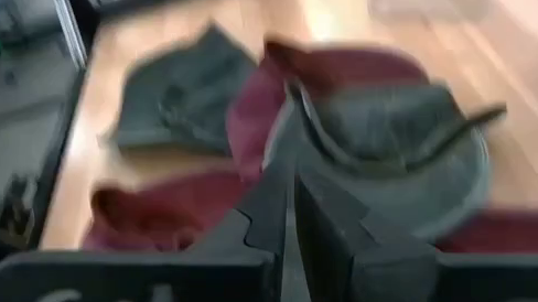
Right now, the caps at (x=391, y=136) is 225 mm from the gripper tips.
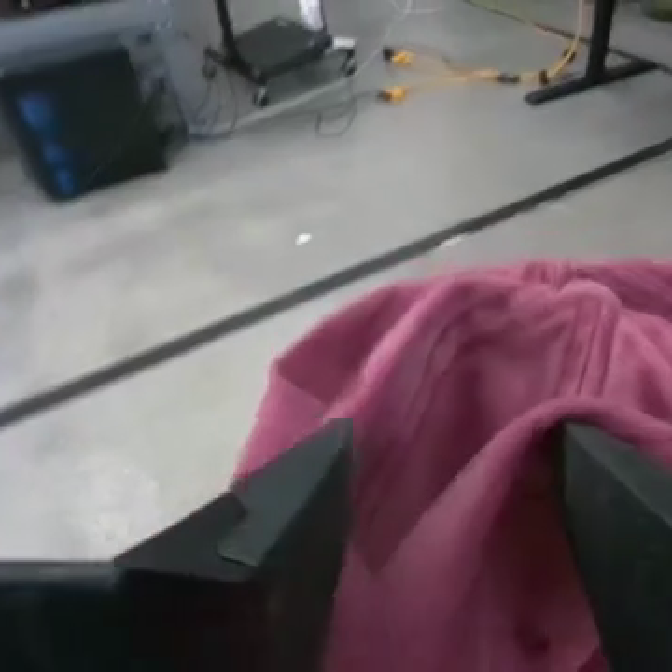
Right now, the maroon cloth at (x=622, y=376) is 35 mm from the gripper tips.
